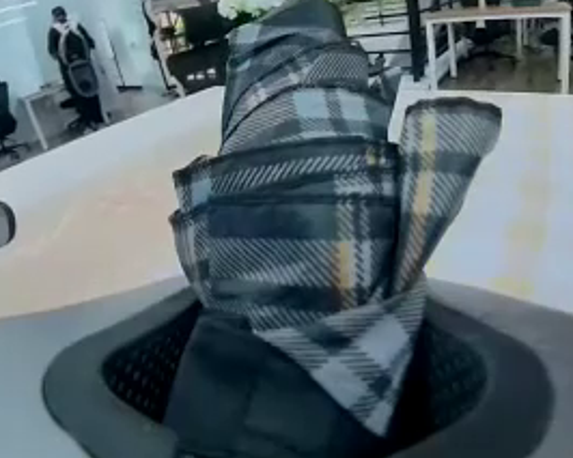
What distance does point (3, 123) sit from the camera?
3.437 m

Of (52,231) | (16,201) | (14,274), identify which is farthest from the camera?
(16,201)

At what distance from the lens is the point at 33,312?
300mm

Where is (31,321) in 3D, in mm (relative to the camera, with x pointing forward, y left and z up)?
(291, 246, -108)

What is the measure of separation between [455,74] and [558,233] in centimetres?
366.0

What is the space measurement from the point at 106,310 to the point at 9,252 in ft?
0.776

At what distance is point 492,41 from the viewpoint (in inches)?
123.51

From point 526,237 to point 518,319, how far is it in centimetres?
9.2

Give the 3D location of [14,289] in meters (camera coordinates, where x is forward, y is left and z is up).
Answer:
(0.332, 0.308, -0.092)

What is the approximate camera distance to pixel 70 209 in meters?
0.472

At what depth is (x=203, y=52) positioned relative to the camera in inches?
44.48

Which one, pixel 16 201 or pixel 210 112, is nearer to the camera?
pixel 16 201

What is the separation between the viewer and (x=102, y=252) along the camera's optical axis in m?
0.371

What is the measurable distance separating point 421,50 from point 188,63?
2.753 m

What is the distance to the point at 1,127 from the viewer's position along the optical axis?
11.225ft

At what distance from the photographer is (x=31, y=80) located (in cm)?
385.0

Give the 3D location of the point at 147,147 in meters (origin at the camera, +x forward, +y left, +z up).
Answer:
(0.651, 0.297, 0.159)

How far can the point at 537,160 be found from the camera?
0.342 meters

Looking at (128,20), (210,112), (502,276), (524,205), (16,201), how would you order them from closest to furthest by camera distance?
(502,276) < (524,205) < (16,201) < (210,112) < (128,20)

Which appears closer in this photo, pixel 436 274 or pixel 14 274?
pixel 436 274

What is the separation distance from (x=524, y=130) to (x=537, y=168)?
4.58 inches

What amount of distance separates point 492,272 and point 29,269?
1.596 feet

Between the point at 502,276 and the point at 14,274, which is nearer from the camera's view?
the point at 502,276
